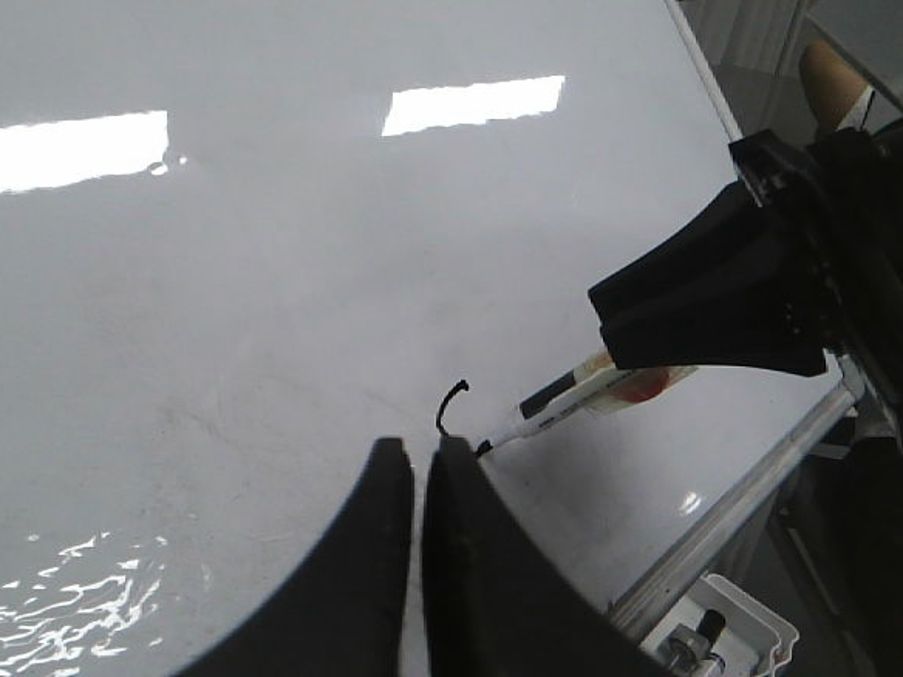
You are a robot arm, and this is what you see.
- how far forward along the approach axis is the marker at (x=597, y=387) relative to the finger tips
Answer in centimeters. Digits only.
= 17.9
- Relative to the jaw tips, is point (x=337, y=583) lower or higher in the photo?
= lower
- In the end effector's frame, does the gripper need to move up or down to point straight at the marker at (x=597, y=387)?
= down
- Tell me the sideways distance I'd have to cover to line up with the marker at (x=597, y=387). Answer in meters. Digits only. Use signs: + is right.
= +0.074
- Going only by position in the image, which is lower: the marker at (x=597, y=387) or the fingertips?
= the fingertips
